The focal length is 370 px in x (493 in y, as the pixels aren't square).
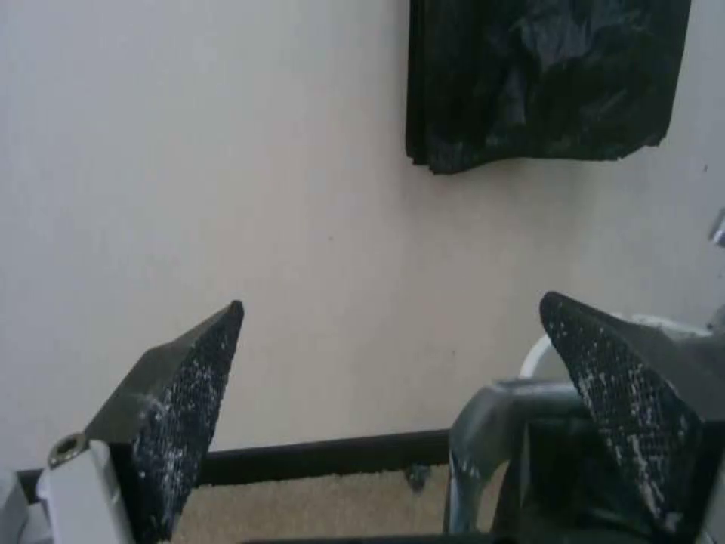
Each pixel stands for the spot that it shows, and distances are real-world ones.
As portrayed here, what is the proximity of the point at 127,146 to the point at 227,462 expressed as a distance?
0.41 metres

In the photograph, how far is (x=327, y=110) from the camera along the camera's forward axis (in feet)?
1.50

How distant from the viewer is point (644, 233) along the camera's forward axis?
55.7 cm

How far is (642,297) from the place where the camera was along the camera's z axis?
1.962ft

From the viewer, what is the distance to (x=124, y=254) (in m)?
0.50

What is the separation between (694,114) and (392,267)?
1.434 feet

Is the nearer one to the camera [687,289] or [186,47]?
[186,47]

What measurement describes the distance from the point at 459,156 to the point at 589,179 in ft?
0.73

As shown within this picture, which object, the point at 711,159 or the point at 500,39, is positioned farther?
the point at 711,159

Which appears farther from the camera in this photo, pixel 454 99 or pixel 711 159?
pixel 711 159

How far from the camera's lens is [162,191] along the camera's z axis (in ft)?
1.56

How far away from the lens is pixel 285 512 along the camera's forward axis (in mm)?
607

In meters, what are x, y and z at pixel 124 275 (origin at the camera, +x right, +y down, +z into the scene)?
(-0.333, -0.001, 0.513)

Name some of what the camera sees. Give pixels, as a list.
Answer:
- bag (529, 452)

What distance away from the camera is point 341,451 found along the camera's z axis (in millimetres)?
648

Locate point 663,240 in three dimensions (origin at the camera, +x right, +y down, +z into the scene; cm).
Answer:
(46.8, -4.2, 56.3)

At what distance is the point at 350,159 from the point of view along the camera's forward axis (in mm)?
482

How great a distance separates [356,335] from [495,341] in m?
0.23
